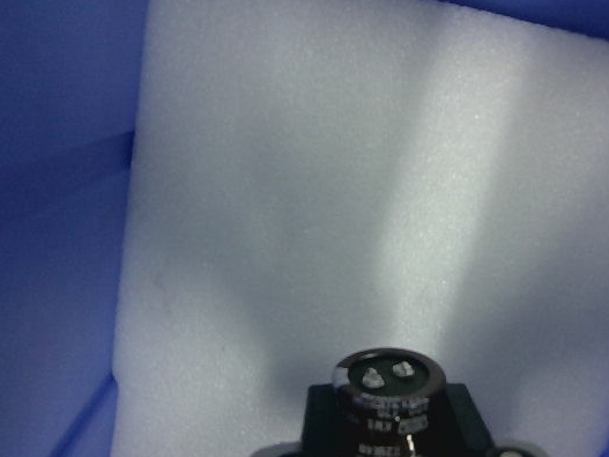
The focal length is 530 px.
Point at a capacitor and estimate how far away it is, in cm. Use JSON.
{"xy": [392, 399], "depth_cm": 13.6}
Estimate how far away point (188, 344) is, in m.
0.195
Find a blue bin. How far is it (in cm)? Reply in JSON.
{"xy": [60, 6], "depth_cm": 12.1}
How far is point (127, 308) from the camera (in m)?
0.190
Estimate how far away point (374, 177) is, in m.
0.181
